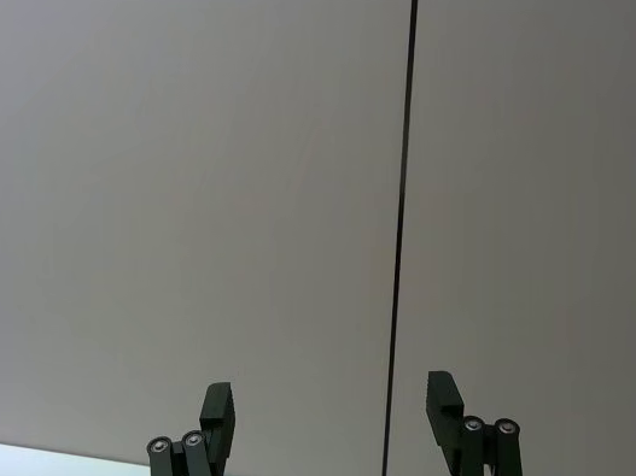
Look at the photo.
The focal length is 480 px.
<question>Tell me which of the spot at pixel column 83, row 364 and the spot at pixel column 68, row 175 is more distant from the lens.</question>
<answer>The spot at pixel column 83, row 364.</answer>
<question>what depth is the spot at pixel column 27, row 340 at
Roughly is fine.</question>
<answer>50 centimetres.</answer>
<question>What's farther from the viewpoint: the spot at pixel column 529, row 27 or the spot at pixel column 274, row 240?</question>
<answer>The spot at pixel column 274, row 240.</answer>
<question>Is the spot at pixel column 442, row 460 less than 20 centimetres away from where the picture was taken? (yes/no)</question>
<answer>No.</answer>
<question>Between the spot at pixel column 83, row 364 and the spot at pixel column 68, row 175, what's the distance? Roughly is fine.</question>
<answer>20 centimetres.</answer>
<question>What depth would a depth sensor at the camera report for the spot at pixel column 371, row 339? Roughly is fine.</question>
<answer>41 centimetres.</answer>
<question>Measure how far the spot at pixel column 529, row 27 and the spot at pixel column 442, row 460 are from each other. Roughly is fine.</question>
<answer>37 centimetres.</answer>
